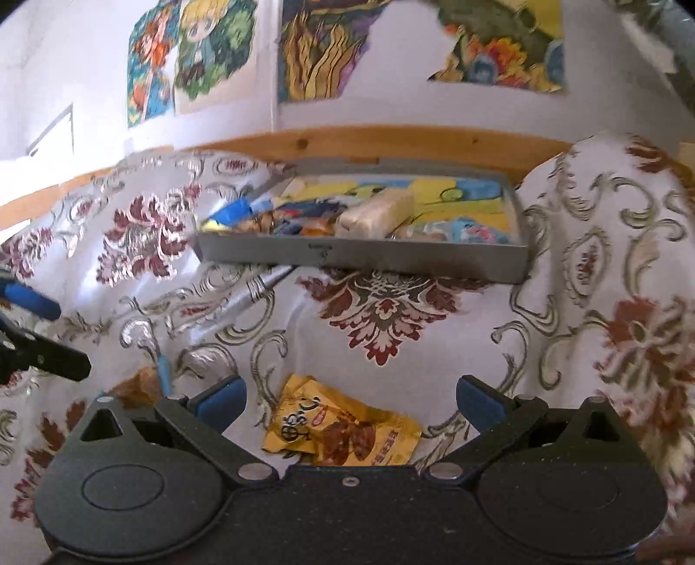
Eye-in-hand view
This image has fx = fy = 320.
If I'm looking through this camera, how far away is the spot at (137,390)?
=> 232 mm.
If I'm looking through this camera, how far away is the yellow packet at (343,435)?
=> 194 mm.
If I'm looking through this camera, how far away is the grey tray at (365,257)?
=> 287 mm.
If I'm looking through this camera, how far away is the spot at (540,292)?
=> 225 mm.
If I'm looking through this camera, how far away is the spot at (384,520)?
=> 44 mm.
